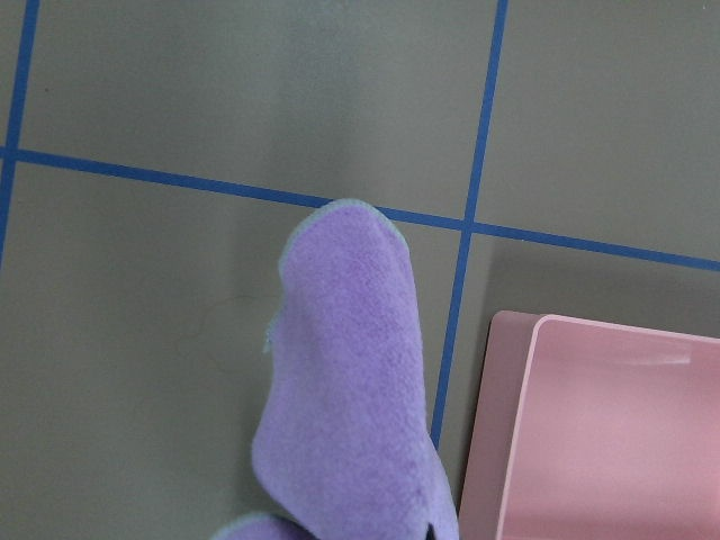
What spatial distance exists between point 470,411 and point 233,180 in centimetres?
31.1

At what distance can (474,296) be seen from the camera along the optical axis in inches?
19.66

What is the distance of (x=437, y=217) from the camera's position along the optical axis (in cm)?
49.0

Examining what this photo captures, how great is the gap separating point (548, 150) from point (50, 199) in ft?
1.483

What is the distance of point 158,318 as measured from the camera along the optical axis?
45.6cm

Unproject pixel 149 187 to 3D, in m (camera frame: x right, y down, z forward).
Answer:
(-0.184, -0.070, 0.450)

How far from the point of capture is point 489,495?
43.4 cm

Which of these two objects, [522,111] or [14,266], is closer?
[14,266]

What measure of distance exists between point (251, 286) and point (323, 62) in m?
0.211

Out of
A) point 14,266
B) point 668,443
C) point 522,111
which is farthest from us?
point 668,443

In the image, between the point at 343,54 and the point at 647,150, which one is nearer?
the point at 343,54

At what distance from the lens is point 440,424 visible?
50.0 cm

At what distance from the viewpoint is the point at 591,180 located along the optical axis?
512 millimetres

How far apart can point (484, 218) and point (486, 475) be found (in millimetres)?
231

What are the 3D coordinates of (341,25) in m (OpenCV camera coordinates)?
(-0.018, -0.219, 0.468)

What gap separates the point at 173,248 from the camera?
0.455 m

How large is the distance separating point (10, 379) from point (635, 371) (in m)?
0.580

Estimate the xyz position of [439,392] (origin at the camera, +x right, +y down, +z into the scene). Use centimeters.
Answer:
(7.5, 11.9, 49.9)

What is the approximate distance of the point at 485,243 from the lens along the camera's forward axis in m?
0.498

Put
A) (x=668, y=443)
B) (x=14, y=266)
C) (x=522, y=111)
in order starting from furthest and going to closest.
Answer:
(x=668, y=443), (x=522, y=111), (x=14, y=266)

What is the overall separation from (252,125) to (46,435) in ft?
1.059

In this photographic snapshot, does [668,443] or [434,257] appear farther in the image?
[668,443]

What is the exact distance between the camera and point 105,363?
451 millimetres
